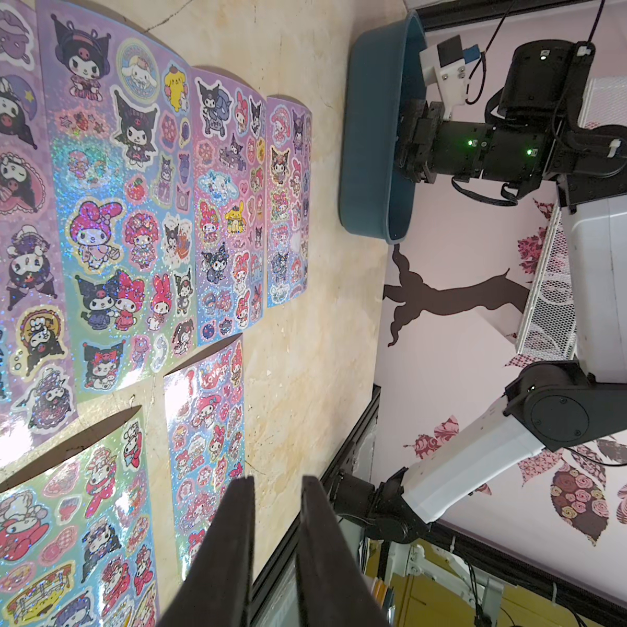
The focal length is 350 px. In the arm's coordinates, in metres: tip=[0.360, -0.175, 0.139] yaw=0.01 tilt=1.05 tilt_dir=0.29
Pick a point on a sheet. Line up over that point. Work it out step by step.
Sheet: pixel (66, 547)
Where the gripper would land: (38, 390)
Gap right in the image ≈ 0.005 m
Gap up in the image ≈ -0.086 m
Image right, in the arm's axes = (cos(yaw), sin(yaw)) = (cos(0.01), sin(0.01)) = (1.000, 0.010)
Image up, in the arm's axes = (-sin(yaw), cos(yaw)) = (-0.010, 1.000)
Move = gap right × image right + gap up × image up = 0.005 × (1.000, 0.010) + (-0.086) × (-0.010, 1.000) = (0.006, -0.086) m
New position = tip + move = (0.360, -0.175) + (0.006, -0.086) = (0.366, -0.261) m
Length of the move = √(0.006² + (-0.086)²) = 0.086 m
Lined up to begin with (within 0.02 m)? 0.086 ≥ 0.02, so no
